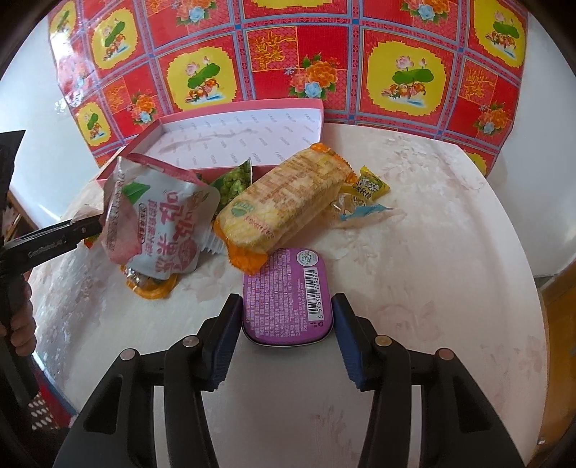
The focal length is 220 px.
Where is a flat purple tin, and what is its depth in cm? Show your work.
Location: (286, 299)
Edges: (243, 299), (329, 295)
Size in the image = sqrt((329 - 243)**2 + (299 - 295)**2) = 86 px
Physical size ~ 4.6 cm
Depth = focal length * physical size / size in the image = 220 * 4.6 / 86 = 11.8 cm
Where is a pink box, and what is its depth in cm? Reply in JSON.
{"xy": [248, 105], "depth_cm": 27.9}
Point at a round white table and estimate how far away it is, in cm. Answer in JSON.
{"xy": [432, 270], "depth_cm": 13.4}
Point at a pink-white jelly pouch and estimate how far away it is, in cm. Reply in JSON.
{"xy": [162, 230], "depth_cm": 11.8}
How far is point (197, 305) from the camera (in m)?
0.134
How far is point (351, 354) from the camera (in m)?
0.079
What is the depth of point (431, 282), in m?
0.128
